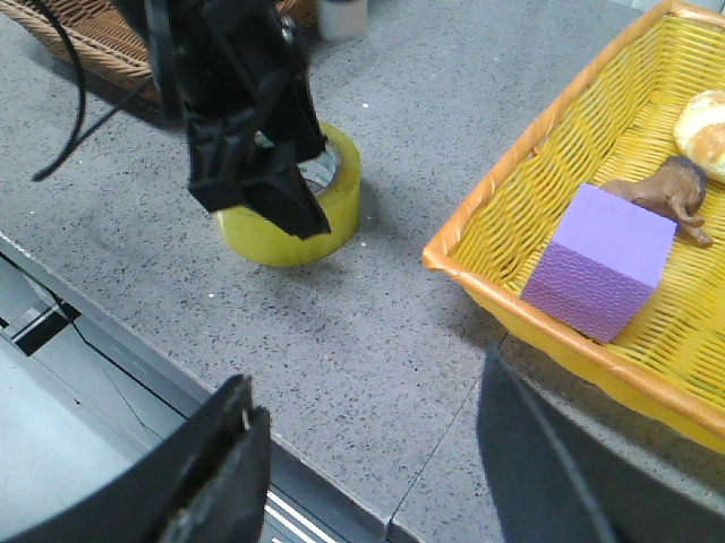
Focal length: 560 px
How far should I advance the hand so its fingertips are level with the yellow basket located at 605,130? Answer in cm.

About 37.0 cm

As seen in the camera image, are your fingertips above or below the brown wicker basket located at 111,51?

Below

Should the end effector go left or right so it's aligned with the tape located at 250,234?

Left

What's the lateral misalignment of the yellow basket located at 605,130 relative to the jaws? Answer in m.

Right 0.195 m

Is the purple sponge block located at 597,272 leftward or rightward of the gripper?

Right

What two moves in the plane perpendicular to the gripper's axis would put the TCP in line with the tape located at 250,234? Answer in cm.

Left 7.8 cm, then down 4.6 cm

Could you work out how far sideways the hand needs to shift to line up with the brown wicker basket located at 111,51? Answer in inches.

Left 7.9 in

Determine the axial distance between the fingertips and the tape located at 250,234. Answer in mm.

About 258 mm

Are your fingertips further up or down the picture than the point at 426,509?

Up

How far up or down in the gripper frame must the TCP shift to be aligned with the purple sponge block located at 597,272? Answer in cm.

Down 4.6 cm

